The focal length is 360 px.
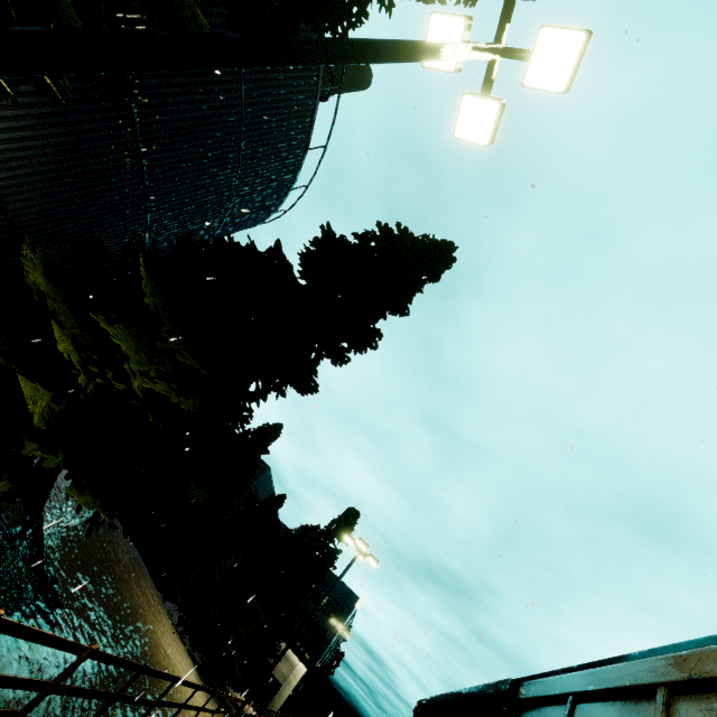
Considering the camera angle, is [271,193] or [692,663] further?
[271,193]

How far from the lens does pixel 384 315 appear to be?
533 inches

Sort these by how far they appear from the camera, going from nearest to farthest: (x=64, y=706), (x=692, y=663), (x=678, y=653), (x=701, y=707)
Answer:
(x=701, y=707)
(x=692, y=663)
(x=678, y=653)
(x=64, y=706)

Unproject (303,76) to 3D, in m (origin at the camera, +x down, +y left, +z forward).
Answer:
(-8.76, 1.72, 11.14)

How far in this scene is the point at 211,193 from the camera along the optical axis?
11.8 meters

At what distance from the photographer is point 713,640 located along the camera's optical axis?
244cm

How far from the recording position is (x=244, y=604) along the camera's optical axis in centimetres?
2411

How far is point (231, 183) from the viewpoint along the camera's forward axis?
12086mm

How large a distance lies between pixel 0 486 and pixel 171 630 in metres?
19.3

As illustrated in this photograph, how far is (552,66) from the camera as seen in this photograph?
5.09 meters

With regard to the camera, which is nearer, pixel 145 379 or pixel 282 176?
pixel 145 379

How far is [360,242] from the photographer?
43.1 feet

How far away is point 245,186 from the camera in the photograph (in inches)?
502

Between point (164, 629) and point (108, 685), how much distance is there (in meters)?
11.5

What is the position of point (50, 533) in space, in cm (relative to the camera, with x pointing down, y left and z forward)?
(504, 884, 1030)

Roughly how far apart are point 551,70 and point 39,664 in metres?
12.6

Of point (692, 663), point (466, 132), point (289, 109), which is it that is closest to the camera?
point (692, 663)

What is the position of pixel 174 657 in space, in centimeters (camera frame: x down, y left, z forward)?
(1338, 826, 1606)

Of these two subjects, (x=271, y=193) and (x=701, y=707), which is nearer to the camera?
(x=701, y=707)

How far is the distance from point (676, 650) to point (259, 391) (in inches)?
364

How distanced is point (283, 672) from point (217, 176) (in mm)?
45508

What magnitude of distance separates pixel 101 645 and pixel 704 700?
479 inches

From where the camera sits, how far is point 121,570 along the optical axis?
15.7 metres
